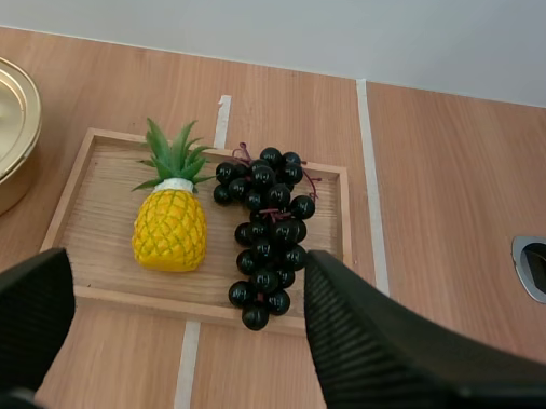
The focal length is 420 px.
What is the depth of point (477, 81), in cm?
51.0
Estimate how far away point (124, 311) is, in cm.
34.3
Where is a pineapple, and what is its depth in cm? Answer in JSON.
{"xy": [169, 236], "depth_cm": 31.5}
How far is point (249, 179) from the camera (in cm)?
37.6
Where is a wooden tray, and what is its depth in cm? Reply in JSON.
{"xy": [95, 215], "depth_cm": 37.8}
